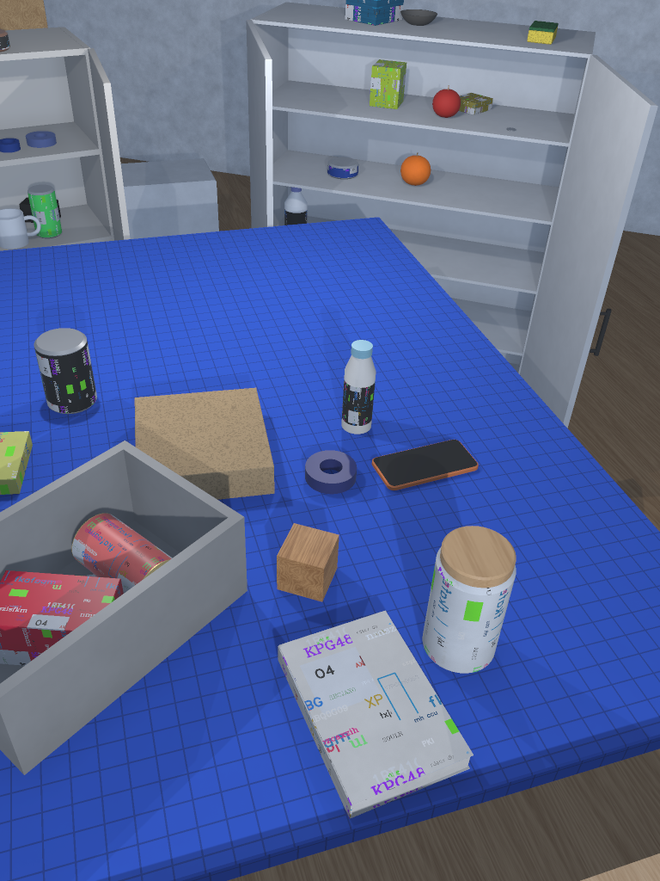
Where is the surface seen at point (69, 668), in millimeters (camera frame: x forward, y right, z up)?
(725, -241, -210)

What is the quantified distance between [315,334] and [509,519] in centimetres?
53.1

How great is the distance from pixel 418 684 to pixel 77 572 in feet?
1.383

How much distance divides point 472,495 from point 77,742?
581mm

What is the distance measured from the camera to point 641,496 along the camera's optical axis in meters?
2.050

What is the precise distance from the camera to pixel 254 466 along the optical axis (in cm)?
103.0

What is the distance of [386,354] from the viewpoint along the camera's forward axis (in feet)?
4.441

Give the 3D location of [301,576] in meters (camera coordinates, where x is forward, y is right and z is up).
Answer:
(0.903, -0.033, -0.156)

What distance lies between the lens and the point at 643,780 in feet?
4.702

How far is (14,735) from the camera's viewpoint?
2.308 ft

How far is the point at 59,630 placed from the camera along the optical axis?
79.0cm

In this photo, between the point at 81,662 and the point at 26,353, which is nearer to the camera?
the point at 81,662

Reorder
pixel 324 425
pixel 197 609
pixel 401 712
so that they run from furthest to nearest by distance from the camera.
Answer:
pixel 324 425 → pixel 197 609 → pixel 401 712

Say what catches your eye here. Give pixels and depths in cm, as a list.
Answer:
- box [46,610]: 80.8 cm

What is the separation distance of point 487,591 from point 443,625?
74 millimetres

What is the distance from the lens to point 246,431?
1.089 m

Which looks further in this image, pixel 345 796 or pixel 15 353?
pixel 15 353

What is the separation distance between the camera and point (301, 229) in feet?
5.754
